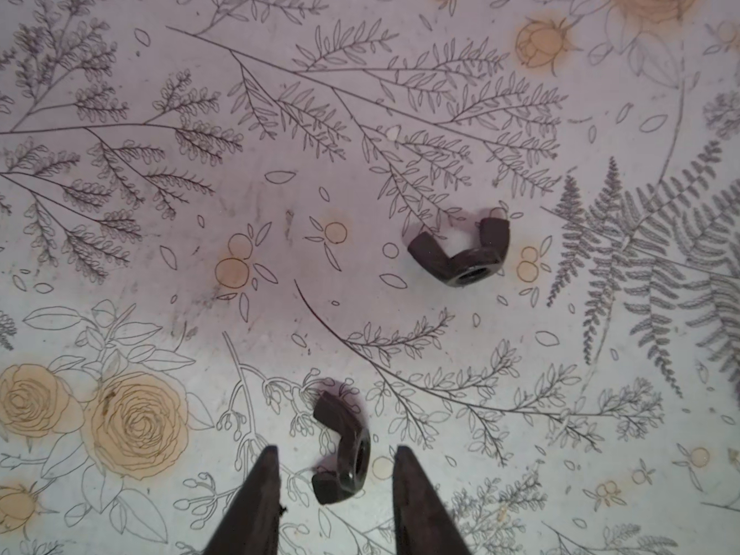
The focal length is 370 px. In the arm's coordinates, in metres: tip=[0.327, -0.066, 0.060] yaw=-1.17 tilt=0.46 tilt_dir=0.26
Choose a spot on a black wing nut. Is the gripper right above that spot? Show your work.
Black wing nut: pixel (343, 452)
Where the gripper would land: (327, 396)
Gap right in the picture: about 0.006 m
Gap up in the picture: about -0.018 m
Picture right, in the arm's axes = (cos(yaw), sin(yaw)) = (cos(-1.17), sin(-1.17)) = (0.390, -0.921)
Picture up, in the arm's axes = (-sin(yaw), cos(yaw)) = (0.921, 0.390)
Move = gap right * picture right + gap up * picture up = 0.006 * (0.390, -0.921) + (-0.018) * (0.921, 0.390) = (-0.014, -0.013) m
New position = tip + move = (0.327, -0.066) + (-0.014, -0.013) = (0.313, -0.079) m
Distance to move = sqrt((-0.014)^2 + (-0.013)^2) = 0.019 m
Lined up (within 0.02 m)? 0.019 < 0.02, so yes
